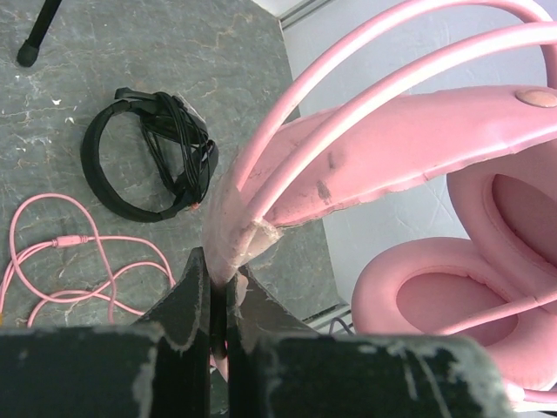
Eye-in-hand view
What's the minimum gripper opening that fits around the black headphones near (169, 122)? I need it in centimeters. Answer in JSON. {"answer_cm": 16.4}
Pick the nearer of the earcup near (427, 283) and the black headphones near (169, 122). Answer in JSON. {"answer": "earcup"}
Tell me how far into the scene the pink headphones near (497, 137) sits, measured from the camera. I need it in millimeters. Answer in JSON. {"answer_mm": 109}
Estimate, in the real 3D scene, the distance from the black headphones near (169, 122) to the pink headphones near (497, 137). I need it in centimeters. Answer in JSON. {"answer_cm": 42.2}
